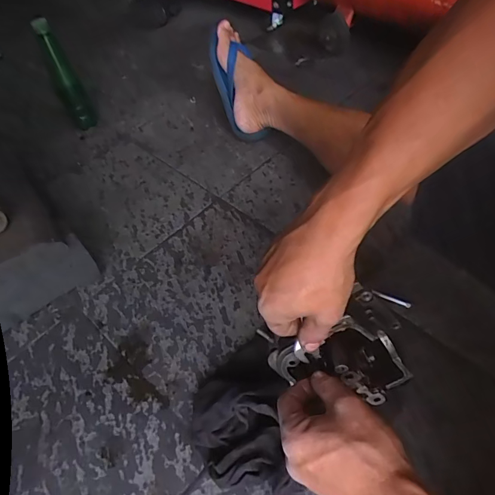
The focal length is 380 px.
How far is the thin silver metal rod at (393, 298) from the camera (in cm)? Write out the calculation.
Opposite edges: (372, 292), (411, 306)
True size ~ 6.0 cm
Size in the image = sqrt((411 - 372)**2 + (306 - 292)**2) = 41 px
Depth = focal length * true size / size in the image = 380 * 6.0 / 41 = 55.6 cm
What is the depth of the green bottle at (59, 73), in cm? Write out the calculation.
Opposite edges: (32, 19), (90, 127)
True size ~ 26.1 cm
Size in the image = sqrt((90 - 32)**2 + (127 - 19)**2) = 123 px
Depth = focal length * true size / size in the image = 380 * 26.1 / 123 = 80.6 cm
